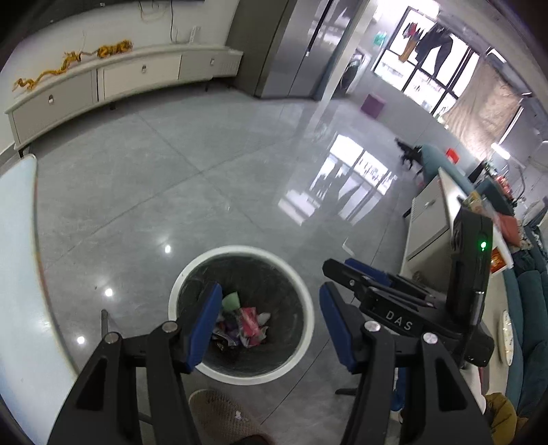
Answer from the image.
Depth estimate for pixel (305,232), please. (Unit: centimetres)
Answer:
83.0 cm
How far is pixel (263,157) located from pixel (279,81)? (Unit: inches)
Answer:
40.4 in
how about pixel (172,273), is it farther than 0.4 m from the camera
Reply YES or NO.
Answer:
YES
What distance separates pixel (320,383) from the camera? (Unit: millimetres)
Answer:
503 mm
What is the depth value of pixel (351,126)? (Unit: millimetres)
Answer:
1926 mm
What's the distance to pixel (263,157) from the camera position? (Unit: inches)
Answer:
41.0 in
